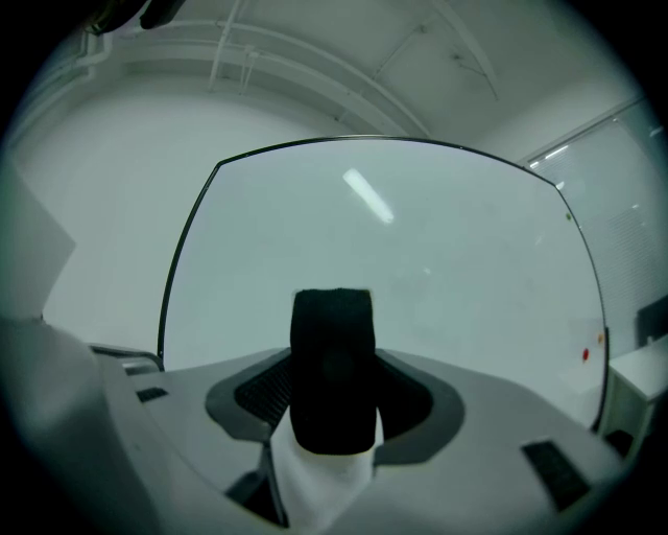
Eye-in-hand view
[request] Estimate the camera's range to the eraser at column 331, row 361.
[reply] 3.2 inches
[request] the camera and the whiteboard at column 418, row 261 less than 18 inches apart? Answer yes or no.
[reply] yes
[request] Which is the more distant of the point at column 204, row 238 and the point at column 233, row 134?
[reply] the point at column 233, row 134
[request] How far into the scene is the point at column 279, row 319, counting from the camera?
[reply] 6.9 inches
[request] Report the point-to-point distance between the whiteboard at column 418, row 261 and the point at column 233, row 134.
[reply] 46.9 inches
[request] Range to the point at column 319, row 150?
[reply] 11.1 inches
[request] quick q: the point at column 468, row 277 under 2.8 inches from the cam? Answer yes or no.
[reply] no
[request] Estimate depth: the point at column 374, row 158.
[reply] 10.3 inches
